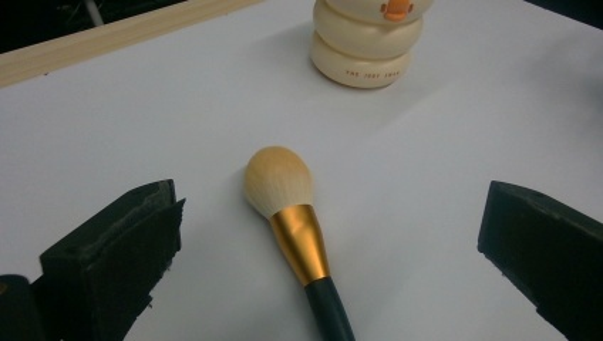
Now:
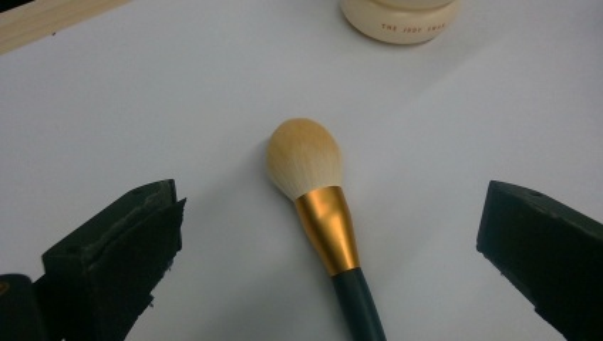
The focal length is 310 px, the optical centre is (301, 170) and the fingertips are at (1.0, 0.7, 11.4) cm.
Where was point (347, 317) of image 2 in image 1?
[319, 324]
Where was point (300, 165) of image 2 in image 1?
[275, 185]
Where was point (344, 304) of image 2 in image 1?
[316, 312]
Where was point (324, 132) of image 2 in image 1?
[296, 158]
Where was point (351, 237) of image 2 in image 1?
[322, 249]
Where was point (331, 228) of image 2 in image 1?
[304, 241]
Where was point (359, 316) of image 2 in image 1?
[330, 321]
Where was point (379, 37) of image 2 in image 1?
[344, 82]
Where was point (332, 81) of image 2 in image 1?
[303, 117]
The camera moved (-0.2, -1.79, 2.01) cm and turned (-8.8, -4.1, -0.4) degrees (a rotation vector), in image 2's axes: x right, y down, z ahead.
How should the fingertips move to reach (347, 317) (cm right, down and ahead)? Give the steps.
Same point in image 1: (319, 324)
Lens distortion: small
Without the rotation = (319, 324) rotated by (8.8, 4.1, 0.4) degrees = (339, 269)
Disparity in y = 269 − 317 = -48 px
Pixels from centre = 269 − 170 = 99 px
Depth = (focal length × move down − pixels from centre × move ahead) ÷ disparity = (310 × (-1.79) − 99 × 2.01) ÷ (-48) = (-554.9 − 198.99) ÷ (-48) = -753.89 ÷ (-48) = 15.7 cm
Right of the camera = (x − centre x) × depth ÷ focal length = (347 − 301) × 15.7 ÷ 310 = 2.3 cm
Down from the camera = (y − centre y) × depth ÷ focal length = (317 − 170) × 15.7 ÷ 310 = 7.4 cm
Offset = (right, down, depth) − fingertips = (2.3, 7.4, 15.7) − (1.0, 0.7, 11.4) = (1.3, 6.7, 4.3) cm
Between the fingers? no
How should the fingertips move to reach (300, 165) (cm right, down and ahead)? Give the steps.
Same point in image 1: (275, 185)
Lens distortion: small
Without the rotation = (275, 185) rotated by (8.8, 4.1, 0.4) degrees = (297, 137)
Disparity in y = 137 − 165 = -28 px
Pixels from centre = 137 − 170 = -33 px
Depth = (focal length × move down − pixels from centre × move ahead) ÷ disparity = (310 × (-1.79) − (-33) × 2.01) ÷ (-28) = (-554.9 − (-66.33)) ÷ (-28) = -488.57 ÷ (-28) = 17.4 cm
Right of the camera = (x − centre x) × depth ÷ focal length = (300 − 301) × 17.4 ÷ 310 = -0.1 cm
Down from the camera = (y − centre y) × depth ÷ focal length = (165 − 170) × 17.4 ÷ 310 = -0.3 cm
Offset = (right, down, depth) − fingertips = (-0.1, -0.3, 17.4) − (1.0, 0.7, 11.4) = (-1.1, -1.0, 6.0) cm
Between the fingers? no
